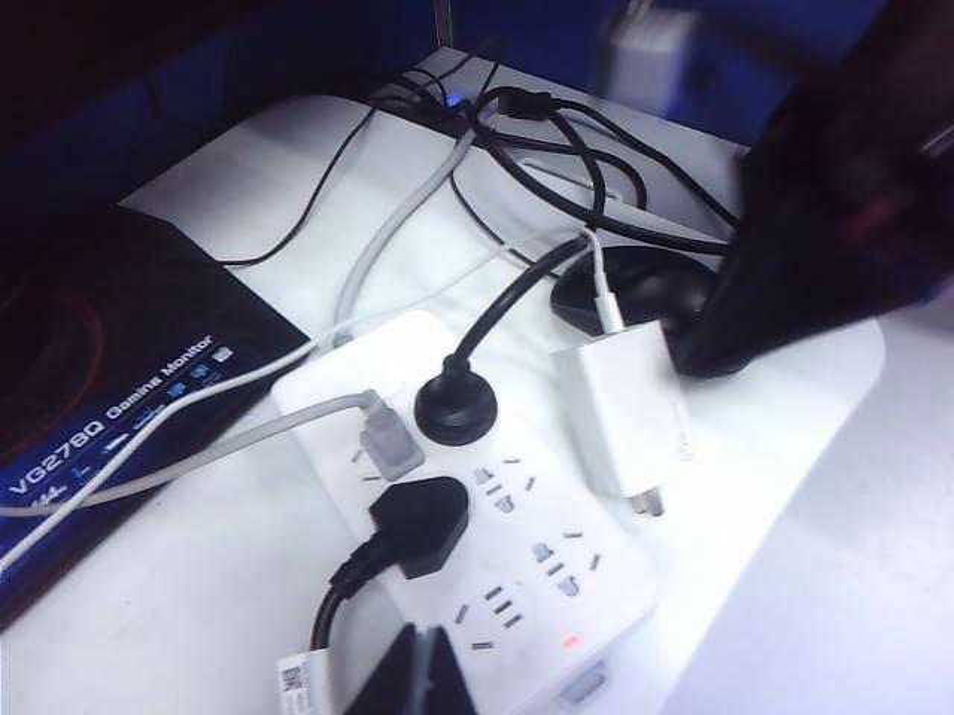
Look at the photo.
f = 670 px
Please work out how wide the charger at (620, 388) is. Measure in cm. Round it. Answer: Around 5 cm.
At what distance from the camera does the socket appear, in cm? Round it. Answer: Around 26 cm.
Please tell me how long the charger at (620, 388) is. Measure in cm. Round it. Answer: Around 9 cm.
